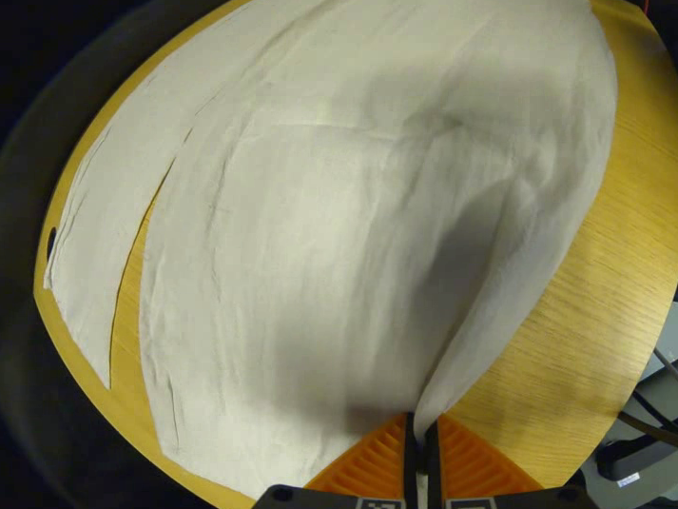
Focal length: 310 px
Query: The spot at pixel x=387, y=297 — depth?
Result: Around 14 cm
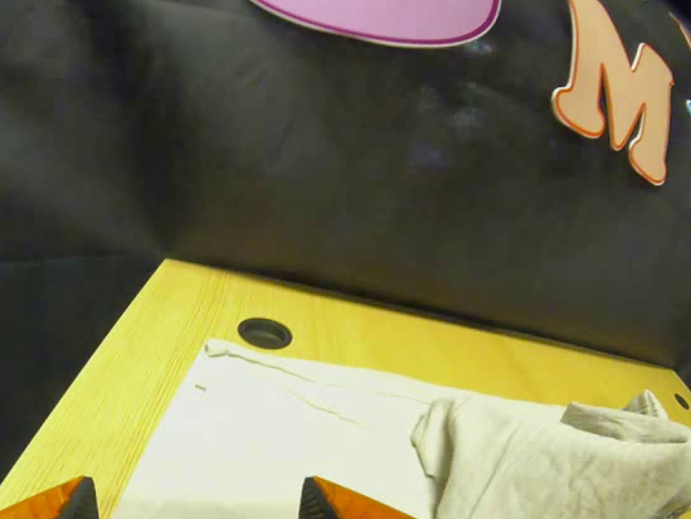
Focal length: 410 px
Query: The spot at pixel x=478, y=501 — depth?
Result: Around 17 cm
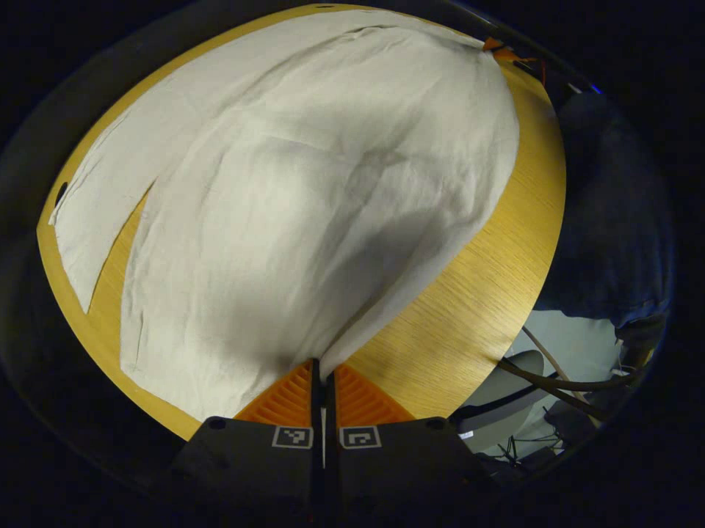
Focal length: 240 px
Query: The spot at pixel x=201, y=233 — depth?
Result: Around 15 cm
